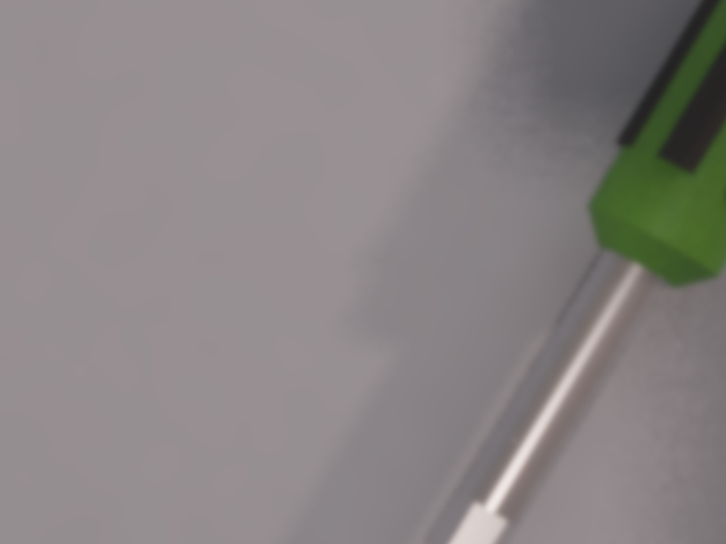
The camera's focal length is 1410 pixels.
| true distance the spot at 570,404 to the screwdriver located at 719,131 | 0.031 m |
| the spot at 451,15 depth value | 0.158 m |
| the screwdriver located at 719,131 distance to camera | 0.142 m |
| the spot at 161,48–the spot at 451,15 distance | 0.033 m |
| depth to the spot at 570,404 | 0.147 m |
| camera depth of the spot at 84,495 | 0.161 m |
